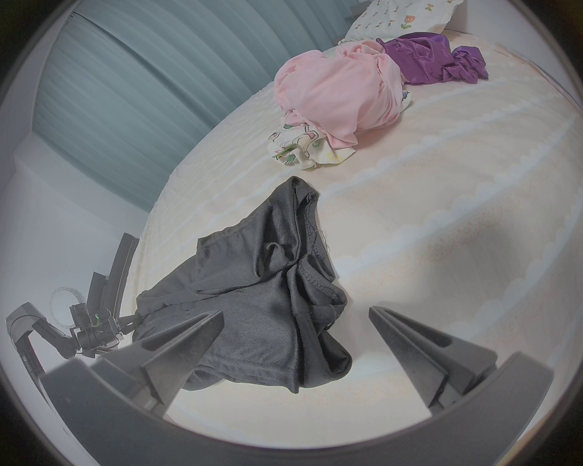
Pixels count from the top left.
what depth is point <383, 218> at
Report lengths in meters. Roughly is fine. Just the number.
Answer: 0.12
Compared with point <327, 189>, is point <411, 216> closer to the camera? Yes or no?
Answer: Yes.
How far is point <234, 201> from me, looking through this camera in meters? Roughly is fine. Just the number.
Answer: 0.26
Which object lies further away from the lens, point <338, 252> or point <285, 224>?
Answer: point <285, 224>
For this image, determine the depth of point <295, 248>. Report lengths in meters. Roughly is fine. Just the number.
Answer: 0.14
